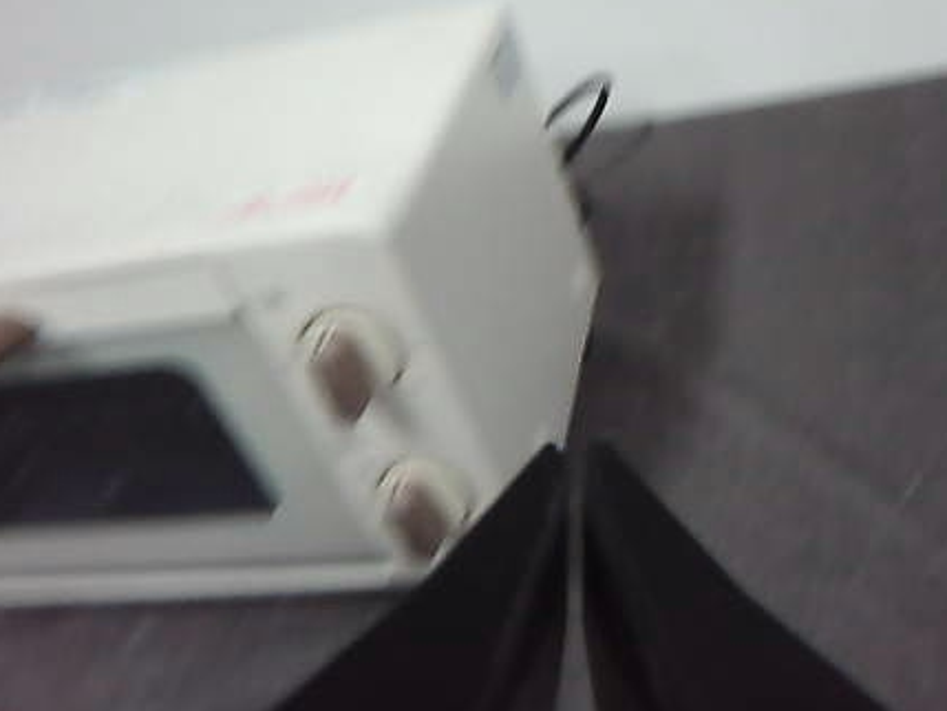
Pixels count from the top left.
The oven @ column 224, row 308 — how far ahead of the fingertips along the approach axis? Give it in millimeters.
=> 202 mm ahead.
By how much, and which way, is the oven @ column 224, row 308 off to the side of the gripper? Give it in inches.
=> I'd say 4.6 in left.
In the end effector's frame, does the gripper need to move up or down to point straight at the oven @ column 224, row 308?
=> Shift down.
